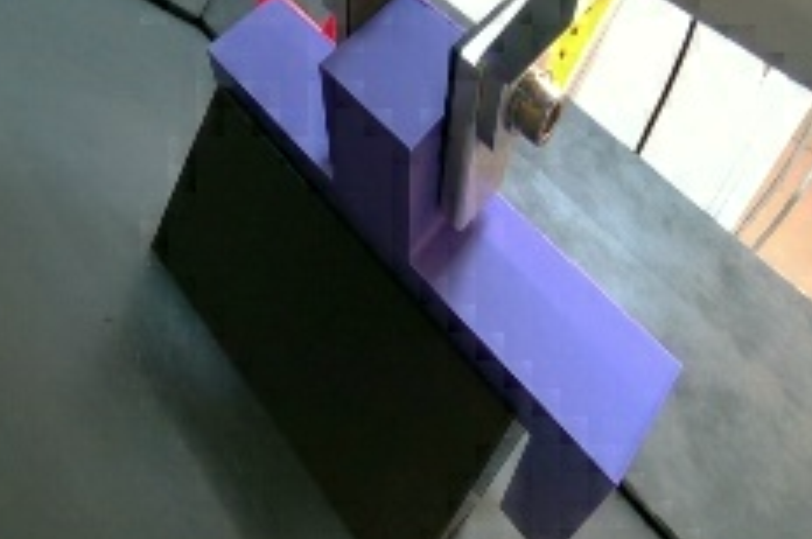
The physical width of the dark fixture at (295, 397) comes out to 5.0 centimeters.
